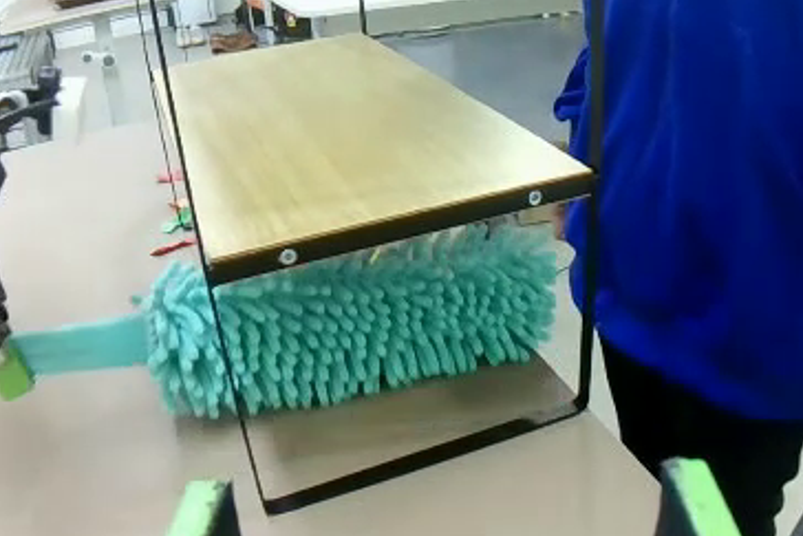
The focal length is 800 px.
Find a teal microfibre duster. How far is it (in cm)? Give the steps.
Pixel: (329, 331)
Edge pixels: (27, 364), (552, 296)
Span in pixels = √((552 - 27)² + (364 - 296)²) = 529 px
True span ≈ 34.9 cm
Distance = focal length · true span / span in pixels = 800 · 34.9 / 529 = 52.8 cm
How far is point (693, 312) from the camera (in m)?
0.589
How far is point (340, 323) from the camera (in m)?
0.502
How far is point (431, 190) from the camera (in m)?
0.400
